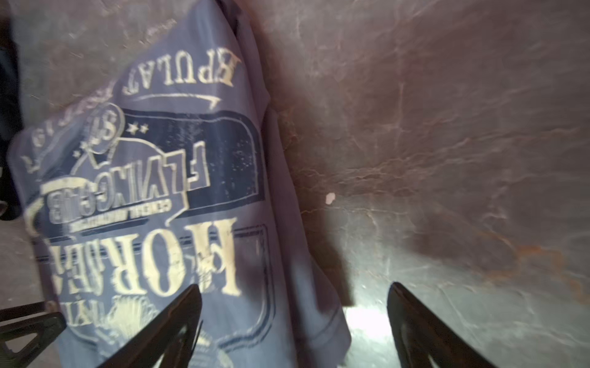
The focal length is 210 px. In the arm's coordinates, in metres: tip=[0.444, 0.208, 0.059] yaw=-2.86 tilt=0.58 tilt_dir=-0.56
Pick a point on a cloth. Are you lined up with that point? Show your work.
Cloth: at (156, 192)
Spot straight below the gripper: (299, 282)
Error right in the picture: about -0.090 m
Error up in the picture: about 0.042 m
Picture right, in the arm's axes = (cos(yaw), sin(yaw)) = (cos(-2.86), sin(-2.86)) = (-0.961, -0.278)
Picture up, in the arm's axes = (-sin(yaw), cos(yaw)) = (0.278, -0.961)
Move = error right * picture right + error up * picture up = -0.090 * (-0.961, -0.278) + 0.042 * (0.278, -0.961) = (0.098, -0.015) m
New position = tip + move = (0.444, 0.208) + (0.098, -0.015) = (0.542, 0.193) m
Length of the move = sqrt(0.098^2 + (-0.015)^2) = 0.099 m
Lined up (within 0.02 m)? 0.099 >= 0.02, so no
